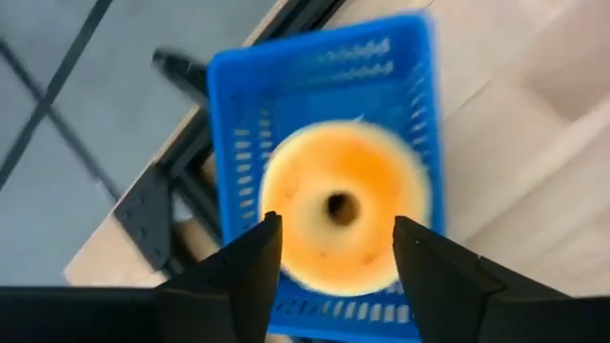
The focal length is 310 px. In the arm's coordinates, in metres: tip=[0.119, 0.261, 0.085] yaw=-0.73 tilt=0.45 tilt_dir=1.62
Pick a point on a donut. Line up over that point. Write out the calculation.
Donut: at (344, 181)
Going straight down, the gripper lands at: (354, 213)
Offset right in the image ≈ -0.004 m
Offset up in the image ≈ 0.015 m
Image right, in the arm's axes = (cos(yaw), sin(yaw)) = (cos(-0.73), sin(-0.73)) = (0.745, -0.667)
Image up, in the arm's axes = (-sin(yaw), cos(yaw)) = (0.667, 0.745)
Move = offset right · image right + offset up · image up = -0.004 · (0.745, -0.667) + 0.015 · (0.667, 0.745) = (0.007, 0.014) m
New position = tip + move = (0.119, 0.261) + (0.007, 0.014) = (0.126, 0.275) m
Distance to move = √(0.007² + 0.014²) = 0.016 m
Lined up to begin with (within 0.02 m)? 0.016 < 0.02, so yes
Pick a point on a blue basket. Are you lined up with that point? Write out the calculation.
Blue basket: at (348, 72)
Going straight down, the gripper lands at: (354, 213)
Offset right in the image ≈ -0.011 m
Offset up in the image ≈ 0.077 m
Image right, in the arm's axes = (cos(yaw), sin(yaw)) = (cos(-0.73), sin(-0.73)) = (0.745, -0.667)
Image up, in the arm's axes = (-sin(yaw), cos(yaw)) = (0.667, 0.745)
Move = offset right · image right + offset up · image up = -0.011 · (0.745, -0.667) + 0.077 · (0.667, 0.745) = (0.043, 0.065) m
New position = tip + move = (0.119, 0.261) + (0.043, 0.065) = (0.162, 0.326) m
Distance to move = √(0.043² + 0.065²) = 0.078 m
Lined up (within 0.02 m)? 0.078 ≥ 0.02, so no
